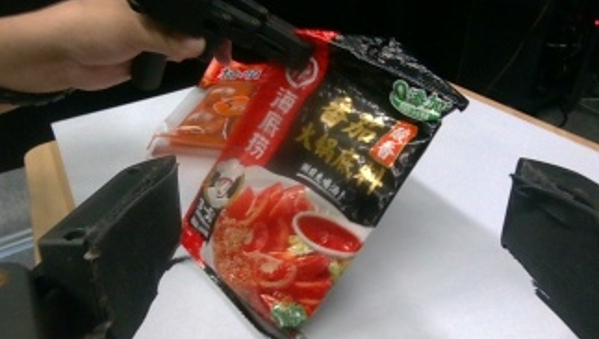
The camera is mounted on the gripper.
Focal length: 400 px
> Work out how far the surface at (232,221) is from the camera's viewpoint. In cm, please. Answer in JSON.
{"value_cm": 30}
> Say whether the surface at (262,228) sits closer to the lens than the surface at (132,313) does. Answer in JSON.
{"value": false}
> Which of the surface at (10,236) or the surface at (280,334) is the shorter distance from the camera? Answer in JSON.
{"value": "surface at (280,334)"}
